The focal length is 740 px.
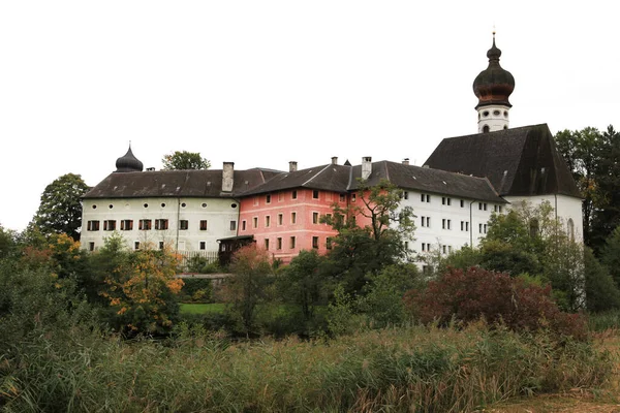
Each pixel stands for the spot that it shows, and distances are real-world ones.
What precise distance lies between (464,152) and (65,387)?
223ft

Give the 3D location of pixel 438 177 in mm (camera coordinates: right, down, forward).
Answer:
(10897, -2494, 62375)

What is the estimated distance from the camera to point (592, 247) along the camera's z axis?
223 feet

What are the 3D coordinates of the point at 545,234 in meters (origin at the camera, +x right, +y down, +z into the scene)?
(17.20, 2.08, 53.88)

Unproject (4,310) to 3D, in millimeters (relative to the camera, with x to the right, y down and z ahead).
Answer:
(-4619, 1571, 11141)

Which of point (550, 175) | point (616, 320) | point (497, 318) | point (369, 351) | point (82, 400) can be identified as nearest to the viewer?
point (82, 400)

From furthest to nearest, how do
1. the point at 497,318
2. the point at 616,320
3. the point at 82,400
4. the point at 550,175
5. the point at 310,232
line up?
the point at 550,175, the point at 310,232, the point at 616,320, the point at 497,318, the point at 82,400

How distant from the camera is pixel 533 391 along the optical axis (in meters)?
12.4

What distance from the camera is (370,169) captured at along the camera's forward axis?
58312 mm

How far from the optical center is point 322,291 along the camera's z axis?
37.9 m

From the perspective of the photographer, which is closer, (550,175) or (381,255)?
(381,255)

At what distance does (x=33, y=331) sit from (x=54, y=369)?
0.89 meters

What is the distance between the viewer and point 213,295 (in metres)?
43.0

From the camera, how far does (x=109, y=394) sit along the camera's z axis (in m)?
9.51

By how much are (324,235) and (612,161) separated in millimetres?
29801

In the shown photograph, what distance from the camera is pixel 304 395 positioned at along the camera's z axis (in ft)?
35.3

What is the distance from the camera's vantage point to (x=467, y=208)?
202 ft

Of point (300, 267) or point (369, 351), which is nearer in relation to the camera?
point (369, 351)

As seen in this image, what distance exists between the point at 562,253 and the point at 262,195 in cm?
2411

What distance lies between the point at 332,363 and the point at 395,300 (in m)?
18.9

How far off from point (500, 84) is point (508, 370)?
232ft

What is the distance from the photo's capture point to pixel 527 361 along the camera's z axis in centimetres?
1256

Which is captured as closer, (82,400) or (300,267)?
(82,400)
